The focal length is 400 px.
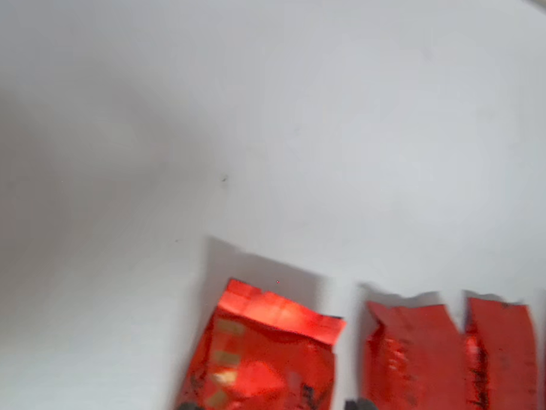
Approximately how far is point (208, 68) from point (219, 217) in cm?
6.2

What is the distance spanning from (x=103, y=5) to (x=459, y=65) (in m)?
0.21

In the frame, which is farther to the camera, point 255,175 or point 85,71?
point 255,175

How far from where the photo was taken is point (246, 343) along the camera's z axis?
15.4 centimetres

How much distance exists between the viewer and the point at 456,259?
230 millimetres

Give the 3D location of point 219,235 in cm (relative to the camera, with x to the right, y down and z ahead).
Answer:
(-2.2, 1.2, 17.0)

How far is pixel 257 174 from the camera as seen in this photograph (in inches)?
7.13

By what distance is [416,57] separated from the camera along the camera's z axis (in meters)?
0.24

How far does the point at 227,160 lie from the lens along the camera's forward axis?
0.18 metres

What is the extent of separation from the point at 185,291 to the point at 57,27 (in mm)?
106

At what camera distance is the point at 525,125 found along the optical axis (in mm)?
276

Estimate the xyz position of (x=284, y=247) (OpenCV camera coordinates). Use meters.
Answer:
(0.005, 0.018, 0.183)

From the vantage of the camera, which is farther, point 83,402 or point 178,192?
point 178,192

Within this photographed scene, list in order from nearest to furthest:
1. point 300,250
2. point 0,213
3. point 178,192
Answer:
1. point 0,213
2. point 178,192
3. point 300,250

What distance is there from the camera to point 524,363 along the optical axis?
22.6 centimetres

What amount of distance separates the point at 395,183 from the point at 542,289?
0.13 meters

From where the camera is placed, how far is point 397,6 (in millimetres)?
235

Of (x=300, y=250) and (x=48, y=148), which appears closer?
(x=48, y=148)

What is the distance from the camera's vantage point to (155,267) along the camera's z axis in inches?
6.21

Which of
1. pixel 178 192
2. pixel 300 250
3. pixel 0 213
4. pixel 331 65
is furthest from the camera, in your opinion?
pixel 331 65

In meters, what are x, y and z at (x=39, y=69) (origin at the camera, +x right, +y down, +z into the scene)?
(-0.086, -0.047, 0.147)

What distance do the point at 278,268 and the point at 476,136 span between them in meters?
0.16

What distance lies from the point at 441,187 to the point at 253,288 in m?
0.13
